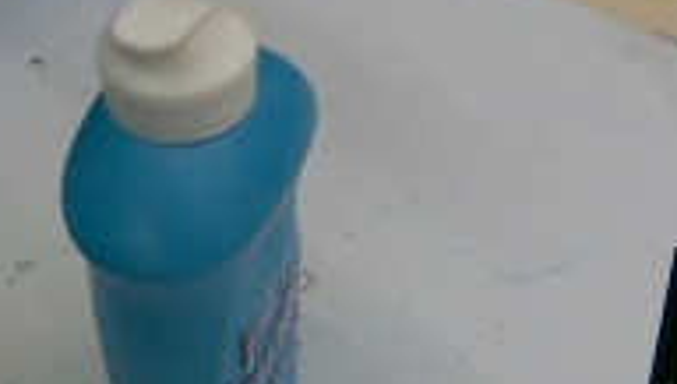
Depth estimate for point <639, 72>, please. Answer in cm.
I'd estimate 45.3 centimetres.
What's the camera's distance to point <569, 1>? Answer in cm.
Roughly 49.3 centimetres.
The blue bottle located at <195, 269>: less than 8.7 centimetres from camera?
No.
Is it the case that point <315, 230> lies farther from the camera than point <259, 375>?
Yes.
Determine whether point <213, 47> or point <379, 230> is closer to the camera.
Point <213, 47>.
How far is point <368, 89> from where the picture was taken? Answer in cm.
Estimated at 43.0 centimetres.
